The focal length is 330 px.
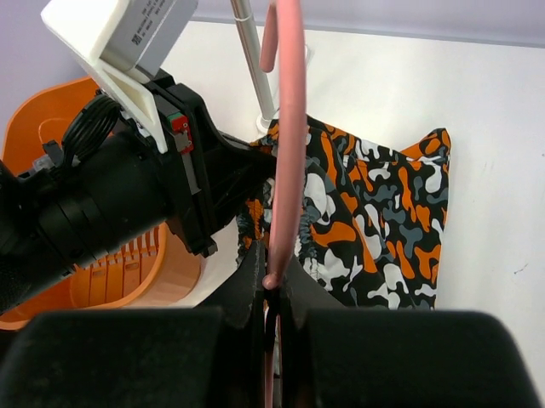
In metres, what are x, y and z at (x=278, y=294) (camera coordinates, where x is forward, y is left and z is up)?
(0.090, -0.001, -0.024)

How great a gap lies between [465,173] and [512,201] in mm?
77

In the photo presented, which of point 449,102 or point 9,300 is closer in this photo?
point 9,300

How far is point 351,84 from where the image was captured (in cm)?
63.0

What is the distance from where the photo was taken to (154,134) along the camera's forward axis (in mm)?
149

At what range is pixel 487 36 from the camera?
60.6cm

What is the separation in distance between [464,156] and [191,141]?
51.6cm

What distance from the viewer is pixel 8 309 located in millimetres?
156

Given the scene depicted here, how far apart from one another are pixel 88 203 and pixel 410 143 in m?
0.528

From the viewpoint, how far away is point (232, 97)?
2.214 ft

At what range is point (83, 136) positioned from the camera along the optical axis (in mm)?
159

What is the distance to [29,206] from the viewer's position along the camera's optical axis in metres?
0.147

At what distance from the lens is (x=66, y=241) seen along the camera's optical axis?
6.10 inches

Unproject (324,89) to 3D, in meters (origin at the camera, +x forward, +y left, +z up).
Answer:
(0.637, -0.094, 0.226)

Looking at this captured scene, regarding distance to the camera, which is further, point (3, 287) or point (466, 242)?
point (466, 242)

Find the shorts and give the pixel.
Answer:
[384,221]

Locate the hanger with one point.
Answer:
(289, 127)

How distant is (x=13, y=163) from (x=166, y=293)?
0.336 meters

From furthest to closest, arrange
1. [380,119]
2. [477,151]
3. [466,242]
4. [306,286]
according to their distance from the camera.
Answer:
[380,119]
[477,151]
[466,242]
[306,286]
